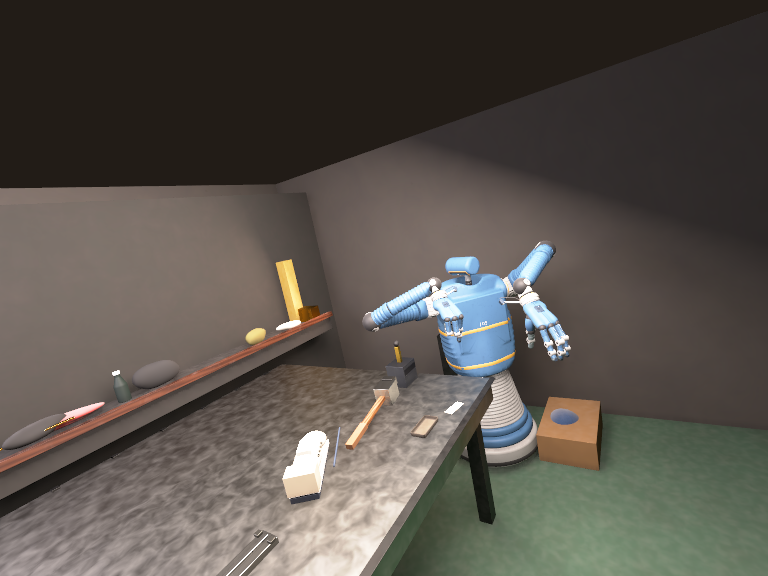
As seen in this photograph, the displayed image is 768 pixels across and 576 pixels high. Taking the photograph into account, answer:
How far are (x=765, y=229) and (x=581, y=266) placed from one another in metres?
0.908

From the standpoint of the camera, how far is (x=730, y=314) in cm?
215.4

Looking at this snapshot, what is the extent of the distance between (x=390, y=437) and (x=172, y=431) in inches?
50.63

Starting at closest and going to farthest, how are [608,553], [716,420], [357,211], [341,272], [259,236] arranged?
[608,553] < [716,420] < [259,236] < [357,211] < [341,272]

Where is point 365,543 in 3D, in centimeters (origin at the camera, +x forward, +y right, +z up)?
(103.1, -5.2, -72.4)

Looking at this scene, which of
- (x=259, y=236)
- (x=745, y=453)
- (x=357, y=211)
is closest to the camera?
(x=745, y=453)

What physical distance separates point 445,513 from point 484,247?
182.5cm

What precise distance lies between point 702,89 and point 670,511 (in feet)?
7.284

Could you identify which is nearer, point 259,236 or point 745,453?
point 745,453

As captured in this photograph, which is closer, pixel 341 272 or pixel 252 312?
pixel 252 312

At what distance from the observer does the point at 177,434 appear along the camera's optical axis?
76.58 inches

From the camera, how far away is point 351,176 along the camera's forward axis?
10.928 feet

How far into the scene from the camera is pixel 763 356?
6.960 ft

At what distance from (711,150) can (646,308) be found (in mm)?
969

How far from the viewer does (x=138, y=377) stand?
2.137 meters

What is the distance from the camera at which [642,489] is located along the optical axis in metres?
1.957

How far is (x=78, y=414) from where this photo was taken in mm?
1898

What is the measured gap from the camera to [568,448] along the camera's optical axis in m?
2.206

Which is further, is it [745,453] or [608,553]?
[745,453]

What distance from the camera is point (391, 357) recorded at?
3600 mm

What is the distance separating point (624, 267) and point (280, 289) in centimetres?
264.7

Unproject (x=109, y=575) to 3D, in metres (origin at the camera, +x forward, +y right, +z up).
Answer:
(1.100, -0.830, -0.869)

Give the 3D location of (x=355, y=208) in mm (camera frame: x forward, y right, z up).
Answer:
(3394, -266, 741)
